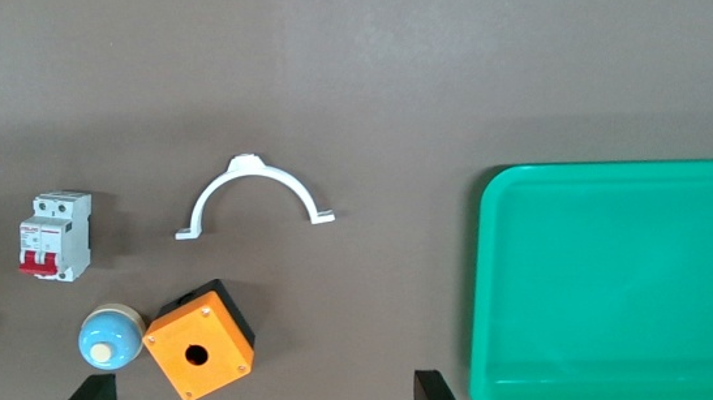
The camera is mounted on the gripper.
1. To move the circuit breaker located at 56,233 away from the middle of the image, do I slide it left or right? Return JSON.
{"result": "left"}
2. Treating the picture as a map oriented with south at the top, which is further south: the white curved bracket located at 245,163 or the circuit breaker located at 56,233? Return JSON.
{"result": "the white curved bracket"}
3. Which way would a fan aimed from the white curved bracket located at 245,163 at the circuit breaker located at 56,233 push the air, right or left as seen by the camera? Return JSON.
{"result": "left"}
